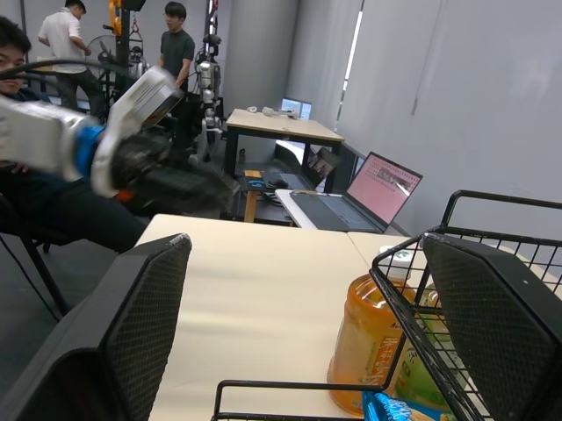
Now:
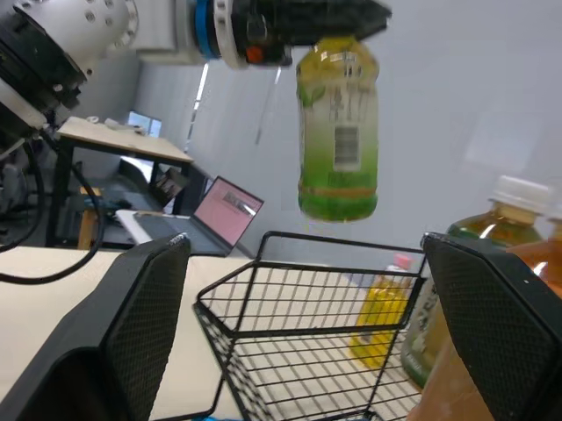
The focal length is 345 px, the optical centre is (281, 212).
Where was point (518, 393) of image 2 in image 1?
on the gripper
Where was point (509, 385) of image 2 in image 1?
on the gripper
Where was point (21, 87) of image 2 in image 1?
moved
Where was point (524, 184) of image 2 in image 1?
out of view
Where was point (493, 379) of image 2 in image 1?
on the gripper
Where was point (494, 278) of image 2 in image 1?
on the gripper
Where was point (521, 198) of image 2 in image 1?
out of view
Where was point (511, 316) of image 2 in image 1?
on the gripper
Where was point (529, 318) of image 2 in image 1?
on the gripper
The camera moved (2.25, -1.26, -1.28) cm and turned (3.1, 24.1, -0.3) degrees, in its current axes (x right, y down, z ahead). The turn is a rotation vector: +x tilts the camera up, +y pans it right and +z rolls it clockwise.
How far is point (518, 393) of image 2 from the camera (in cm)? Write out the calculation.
Same point in image 1: it moves with the camera, so can't triangulate
Depth by eye ~ 6.6 cm
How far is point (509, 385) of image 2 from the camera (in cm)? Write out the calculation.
Same point in image 1: it moves with the camera, so can't triangulate
Depth by eye ~ 6.7 cm
